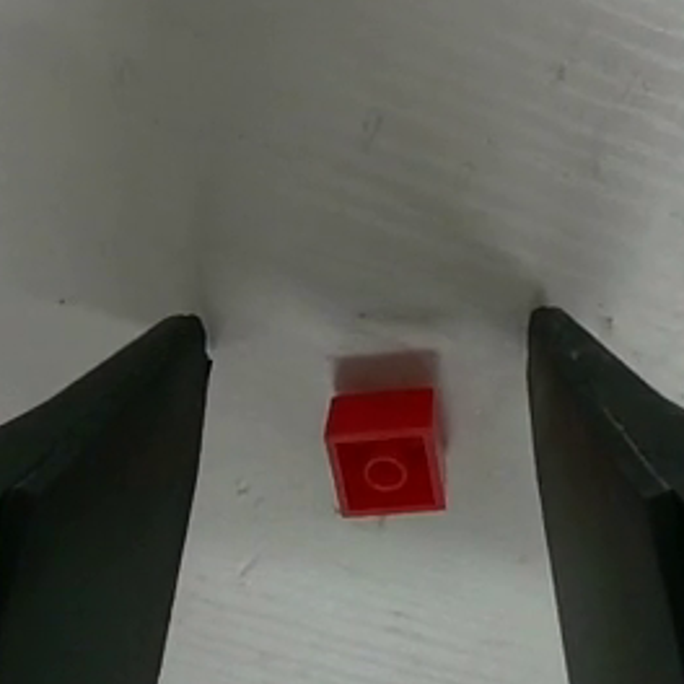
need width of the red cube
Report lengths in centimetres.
About 1.7 cm.
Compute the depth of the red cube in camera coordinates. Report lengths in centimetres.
About 15.2 cm.
